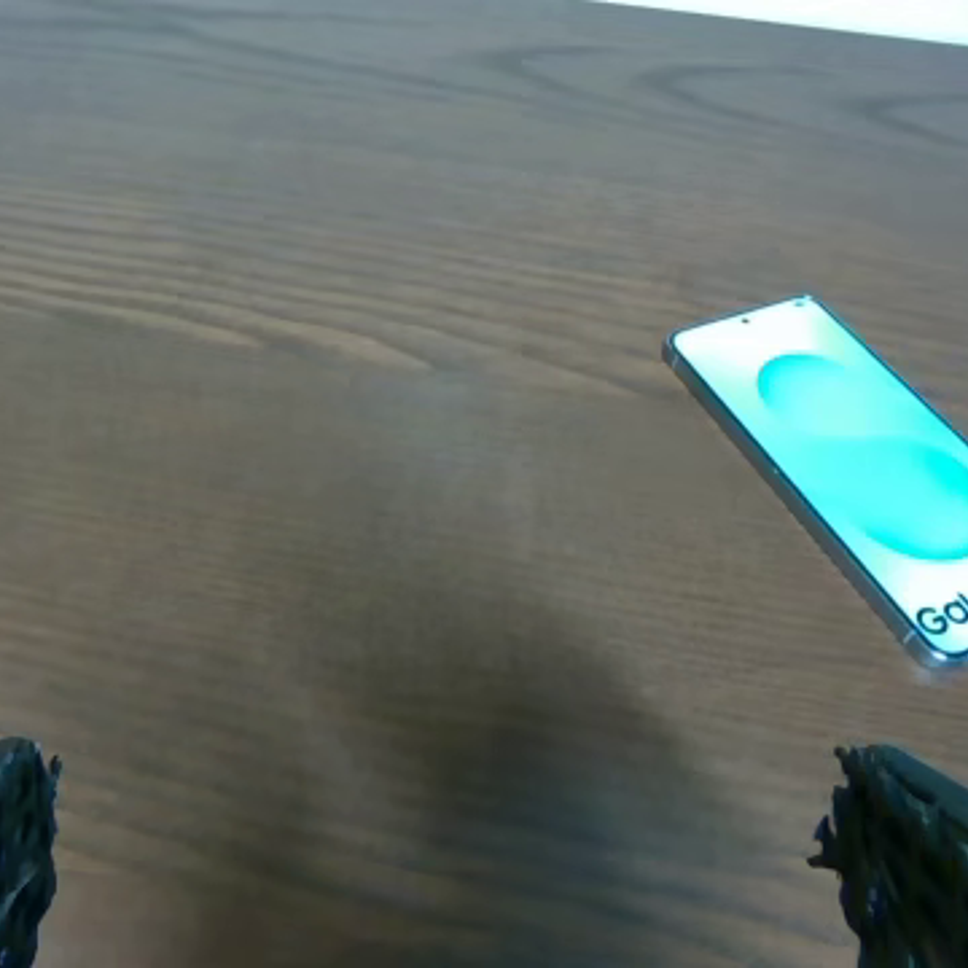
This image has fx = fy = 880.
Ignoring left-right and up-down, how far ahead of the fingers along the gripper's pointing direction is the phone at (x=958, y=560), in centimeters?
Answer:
Roughly 15.3 cm
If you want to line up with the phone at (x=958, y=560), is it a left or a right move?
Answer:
Right
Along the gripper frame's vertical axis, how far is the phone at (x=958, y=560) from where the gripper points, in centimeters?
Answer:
Down: 6.2 cm
